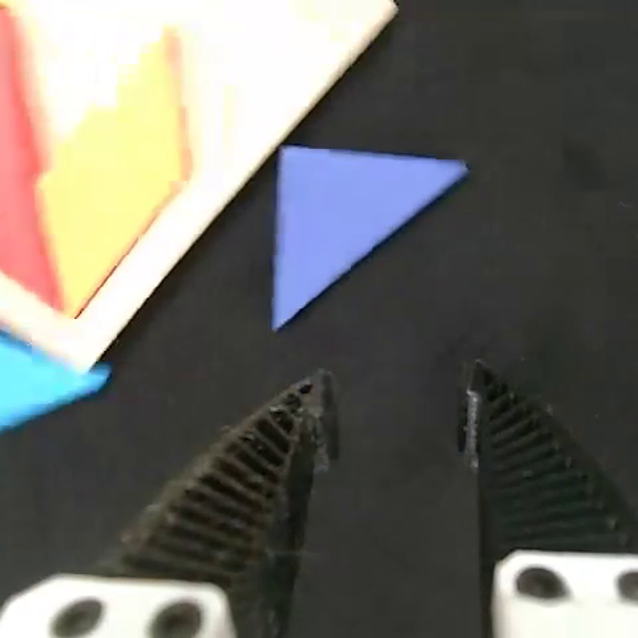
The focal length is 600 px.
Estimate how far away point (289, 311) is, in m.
0.177
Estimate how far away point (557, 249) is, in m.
0.187
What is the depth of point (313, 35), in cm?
15.4
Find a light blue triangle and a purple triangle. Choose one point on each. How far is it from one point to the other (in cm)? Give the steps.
Light blue triangle: at (21, 379), depth ~ 16.9 cm
Purple triangle: at (347, 219), depth ~ 17.1 cm
Gap across the image ~ 10.1 cm
Depth gap = 17.1 - 16.9 = 0.2 cm
Total distance = sqrt(gap across the image**2 + depth gap**2) = sqrt(10.1**2 + 0.2**2) = 10.1 cm
